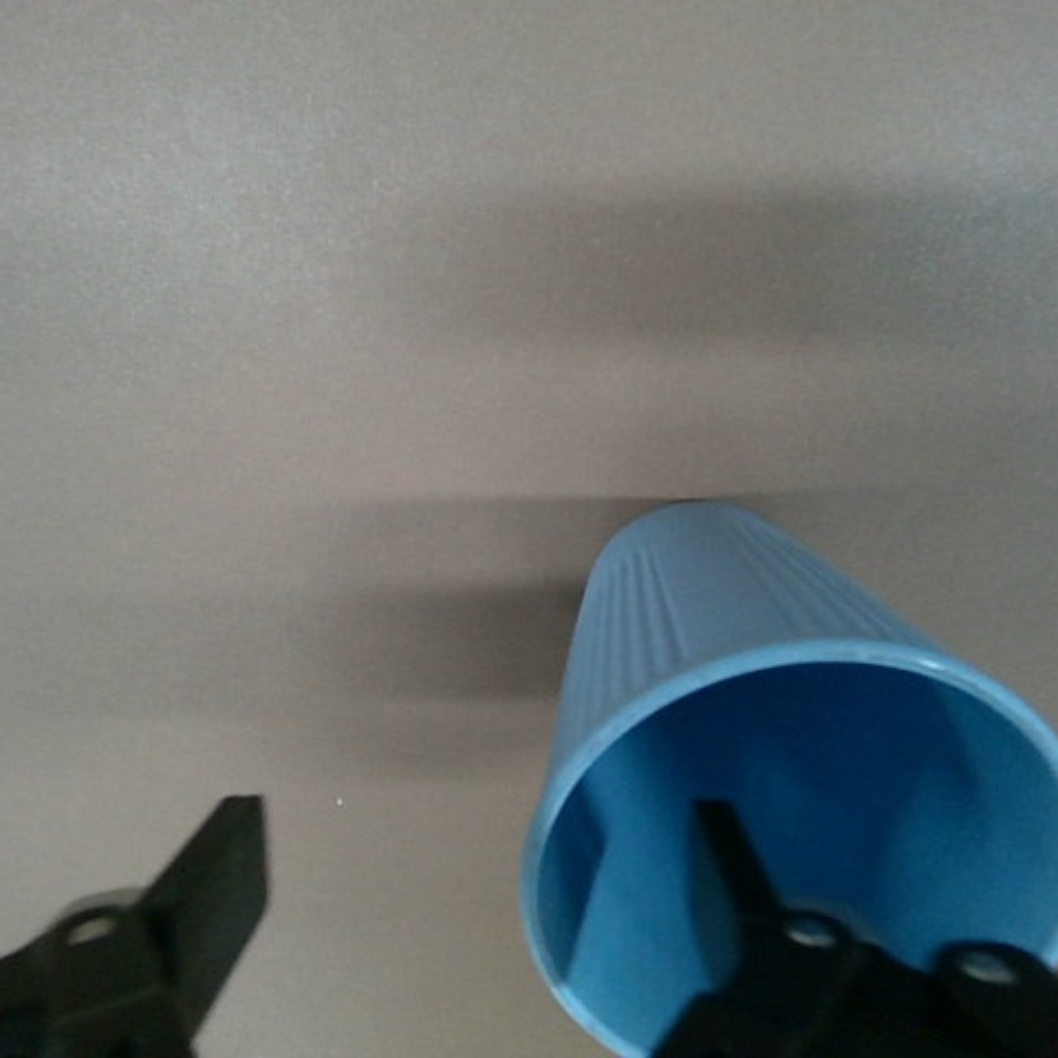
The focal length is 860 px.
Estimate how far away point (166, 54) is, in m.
0.18
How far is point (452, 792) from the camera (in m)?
0.24
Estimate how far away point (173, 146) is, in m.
0.18
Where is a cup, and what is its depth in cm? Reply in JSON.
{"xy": [911, 805], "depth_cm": 16.0}
